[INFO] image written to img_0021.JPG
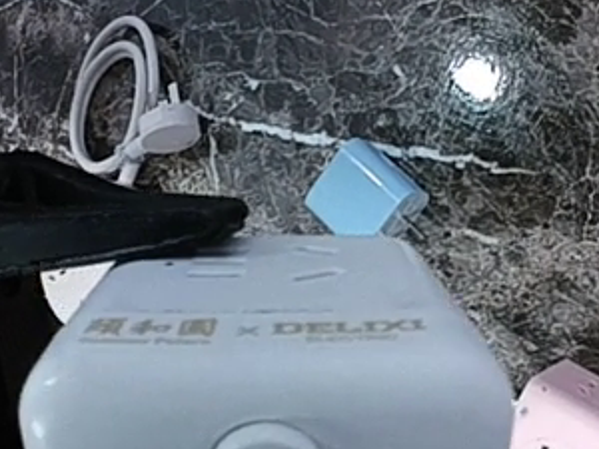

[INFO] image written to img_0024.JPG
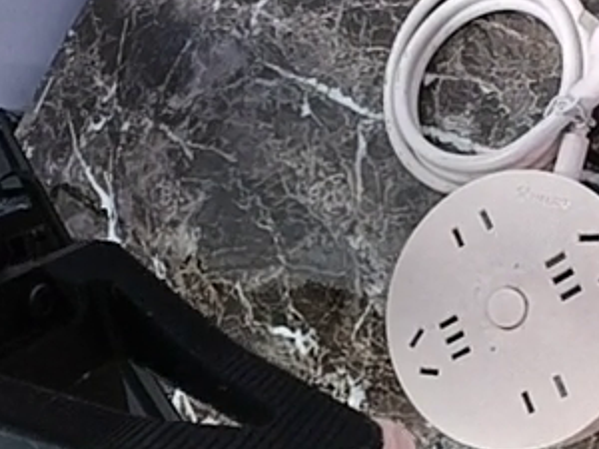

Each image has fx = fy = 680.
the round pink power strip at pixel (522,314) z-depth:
22.3 cm
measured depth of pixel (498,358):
22.6 cm
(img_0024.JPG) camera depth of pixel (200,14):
43.7 cm
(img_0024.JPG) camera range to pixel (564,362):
21.0 cm
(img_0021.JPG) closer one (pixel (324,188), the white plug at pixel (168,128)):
pixel (324,188)
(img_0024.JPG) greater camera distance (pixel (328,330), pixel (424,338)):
pixel (328,330)
